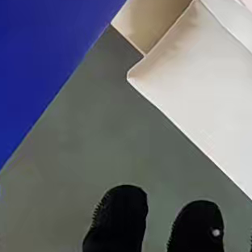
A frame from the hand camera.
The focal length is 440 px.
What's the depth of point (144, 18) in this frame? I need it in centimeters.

62.4

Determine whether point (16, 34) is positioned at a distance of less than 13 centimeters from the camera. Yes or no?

No

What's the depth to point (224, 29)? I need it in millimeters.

600

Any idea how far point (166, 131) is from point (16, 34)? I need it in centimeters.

44.2

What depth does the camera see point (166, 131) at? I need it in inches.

23.6

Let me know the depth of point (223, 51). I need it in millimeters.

596

